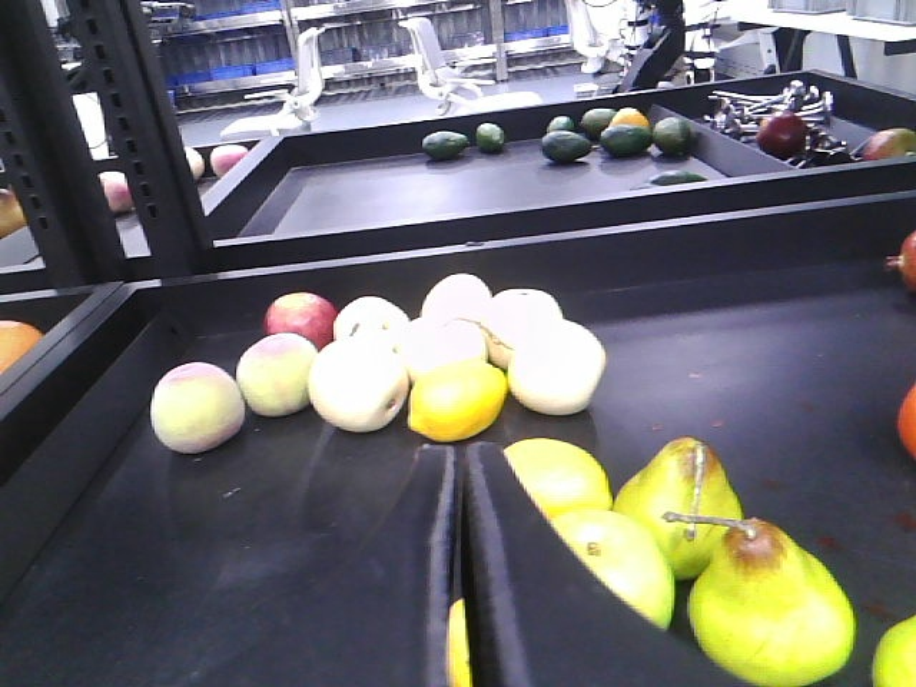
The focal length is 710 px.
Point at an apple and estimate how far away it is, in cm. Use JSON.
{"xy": [272, 371], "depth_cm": 64.4}
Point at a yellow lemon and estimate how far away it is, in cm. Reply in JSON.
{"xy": [627, 115], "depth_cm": 139.2}
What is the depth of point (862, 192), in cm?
89.6
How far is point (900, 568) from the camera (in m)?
0.43
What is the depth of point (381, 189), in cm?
135.0
